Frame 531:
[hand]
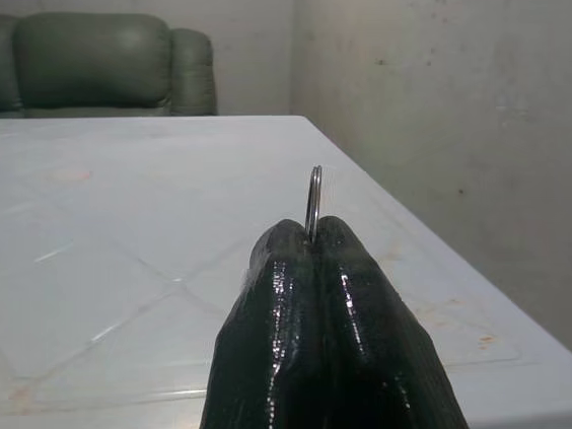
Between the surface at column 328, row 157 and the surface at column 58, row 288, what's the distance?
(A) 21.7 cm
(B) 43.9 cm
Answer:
B
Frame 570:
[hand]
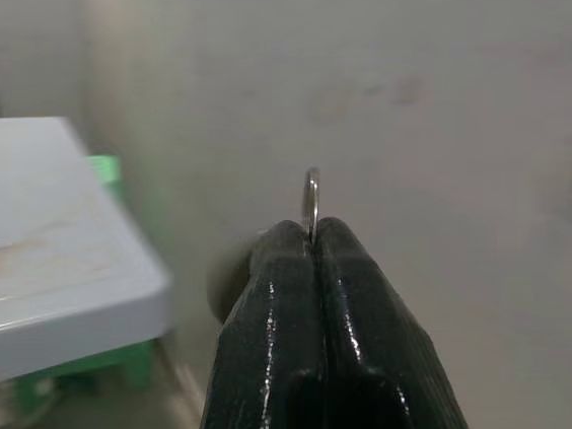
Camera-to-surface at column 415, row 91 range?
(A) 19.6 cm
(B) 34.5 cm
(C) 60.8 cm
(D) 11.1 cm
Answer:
B
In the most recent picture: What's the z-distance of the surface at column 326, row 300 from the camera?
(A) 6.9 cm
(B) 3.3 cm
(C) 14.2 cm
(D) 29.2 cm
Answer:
A
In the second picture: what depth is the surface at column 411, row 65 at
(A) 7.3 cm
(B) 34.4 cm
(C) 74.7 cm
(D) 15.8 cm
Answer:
B
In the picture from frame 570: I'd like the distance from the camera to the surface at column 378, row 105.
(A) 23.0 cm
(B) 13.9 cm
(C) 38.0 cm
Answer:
C
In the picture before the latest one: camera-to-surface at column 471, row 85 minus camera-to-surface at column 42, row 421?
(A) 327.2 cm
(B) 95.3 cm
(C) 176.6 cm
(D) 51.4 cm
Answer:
D
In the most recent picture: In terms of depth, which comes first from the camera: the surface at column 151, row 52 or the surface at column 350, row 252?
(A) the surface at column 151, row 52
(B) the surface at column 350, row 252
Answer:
B
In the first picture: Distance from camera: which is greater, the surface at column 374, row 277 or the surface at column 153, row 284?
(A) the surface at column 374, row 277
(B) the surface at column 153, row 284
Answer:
B
